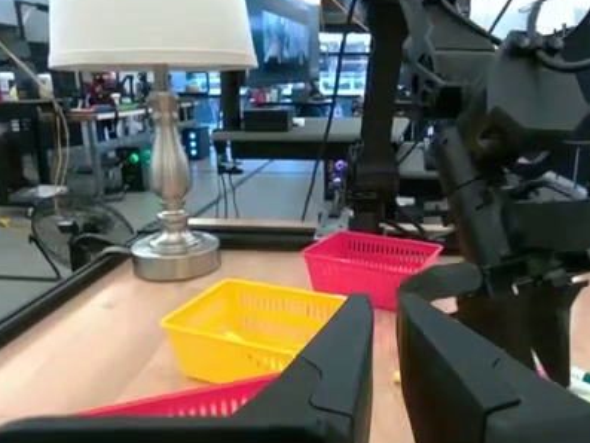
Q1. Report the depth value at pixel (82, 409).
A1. About 0.419 m

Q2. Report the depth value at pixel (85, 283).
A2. About 0.678 m

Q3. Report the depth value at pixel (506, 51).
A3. About 0.305 m

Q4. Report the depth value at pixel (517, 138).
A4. About 0.287 m

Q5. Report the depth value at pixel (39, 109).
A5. About 3.975 m

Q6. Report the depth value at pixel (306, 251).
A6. About 0.630 m

